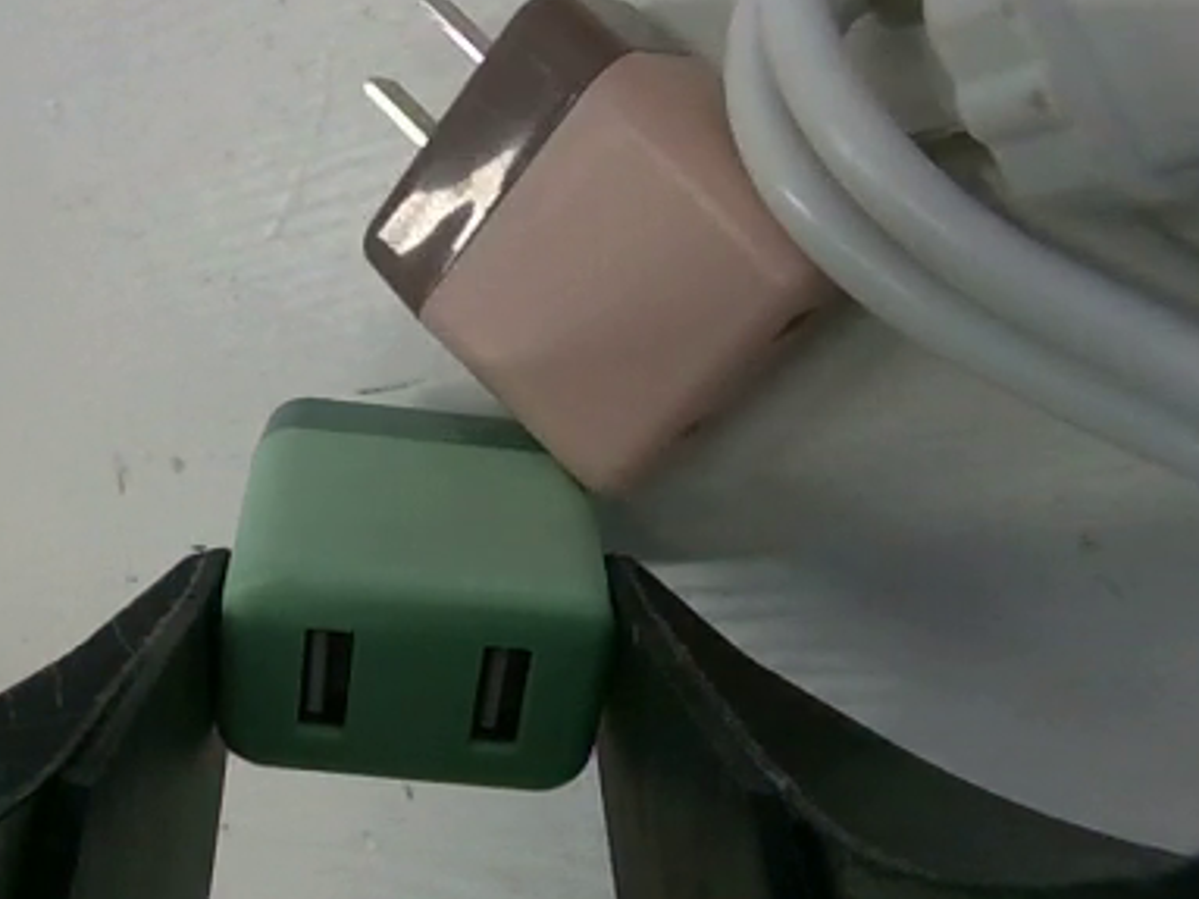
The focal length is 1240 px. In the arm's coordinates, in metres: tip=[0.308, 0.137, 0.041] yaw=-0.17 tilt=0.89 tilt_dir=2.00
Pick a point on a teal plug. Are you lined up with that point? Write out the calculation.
Teal plug: pixel (417, 631)
Where the gripper would land if it went straight down: (414, 587)
Offset right in the image: about 0.015 m
Offset up in the image: about 0.004 m
Image right, in the arm's axes = (cos(yaw), sin(yaw)) = (cos(-0.17), sin(-0.17)) = (0.986, -0.169)
Image up, in the arm's axes = (-sin(yaw), cos(yaw)) = (0.169, 0.986)
Move = offset right * image right + offset up * image up = 0.015 * (0.986, -0.169) + 0.004 * (0.169, 0.986) = (0.015, 0.001) m
Target = tip + move = (0.308, 0.137) + (0.015, 0.001) = (0.323, 0.138) m
Distance to move = sqrt(0.015^2 + 0.001^2) = 0.015 m
Lined up (within 0.02 m)? 0.015 < 0.02, so yes
